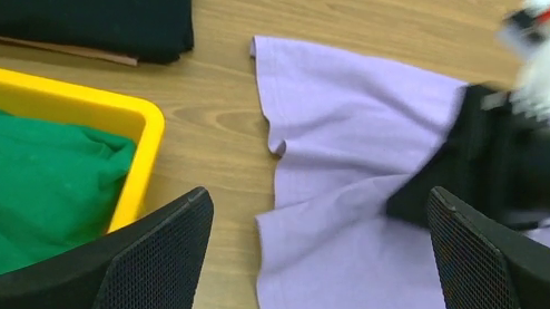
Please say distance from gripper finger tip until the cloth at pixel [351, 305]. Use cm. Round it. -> That's about 22 centimetres.
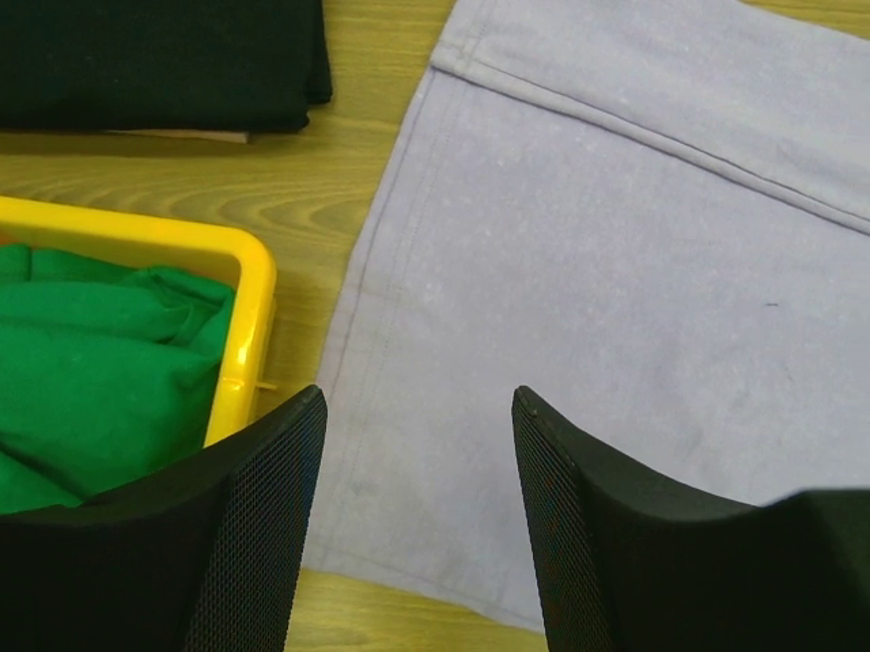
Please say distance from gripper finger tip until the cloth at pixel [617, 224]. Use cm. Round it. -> That's about 19 centimetres.
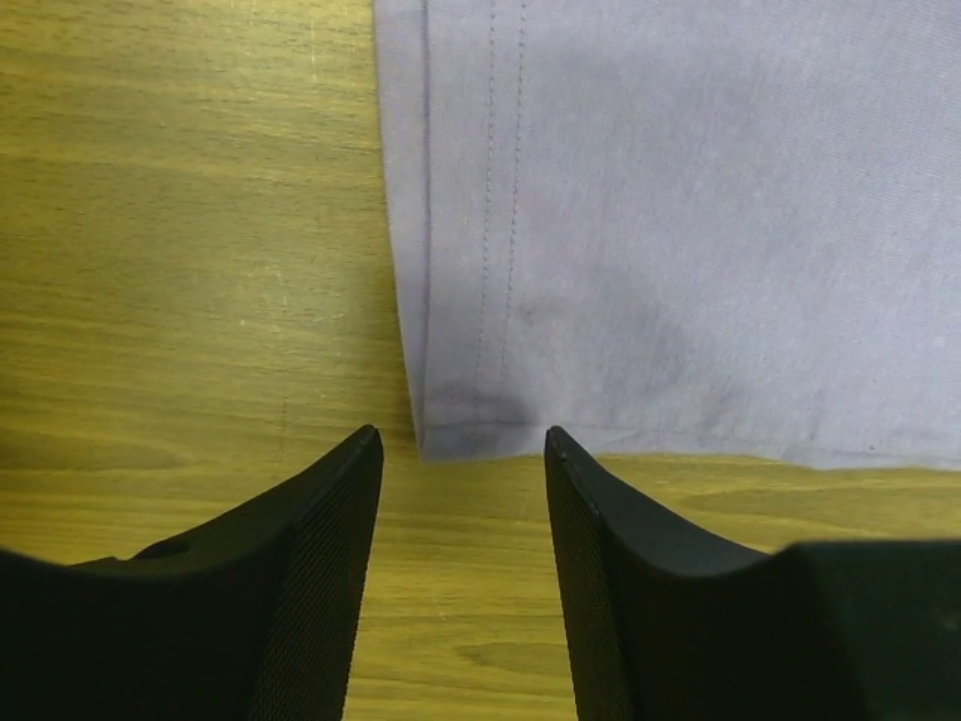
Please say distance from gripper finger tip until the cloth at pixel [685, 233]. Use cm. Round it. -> That's about 8 centimetres.
